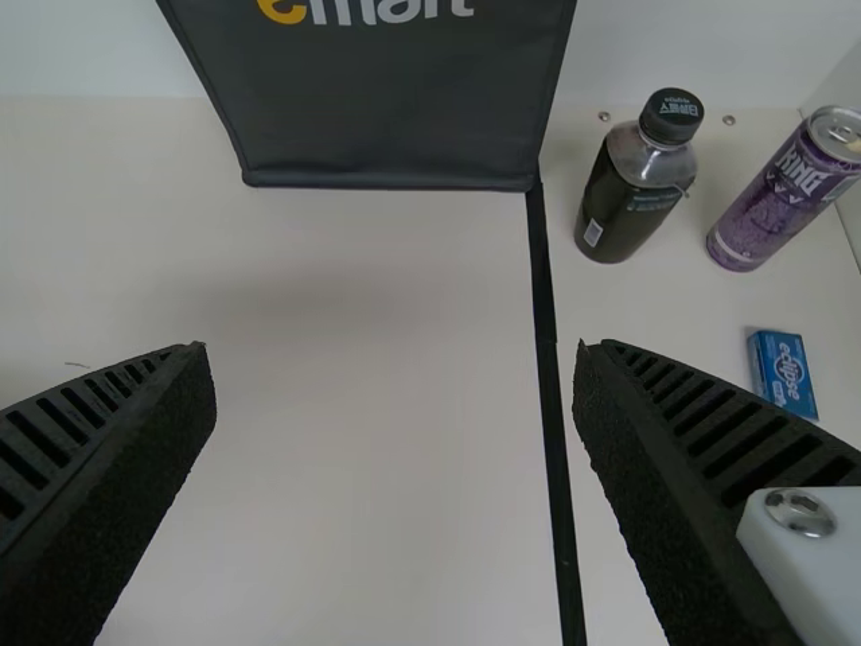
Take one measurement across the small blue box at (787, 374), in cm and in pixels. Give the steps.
Actual span ~ 4.6 cm
Edge pixels: (753, 382), (809, 370)
Span in pixels = sqrt((809 - 753)**2 + (382 - 370)**2) = 57 px
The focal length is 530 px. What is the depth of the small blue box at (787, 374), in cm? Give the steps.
Distance from the camera = focal length * actual span / span in pixels = 530 * 4.6 / 57 = 42.8 cm
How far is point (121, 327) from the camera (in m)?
0.473
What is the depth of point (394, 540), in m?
0.402
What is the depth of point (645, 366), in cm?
10.1
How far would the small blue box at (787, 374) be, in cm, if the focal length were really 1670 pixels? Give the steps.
Distance from the camera = focal length * actual span / span in pixels = 1670 * 4.6 / 57 = 134.8 cm
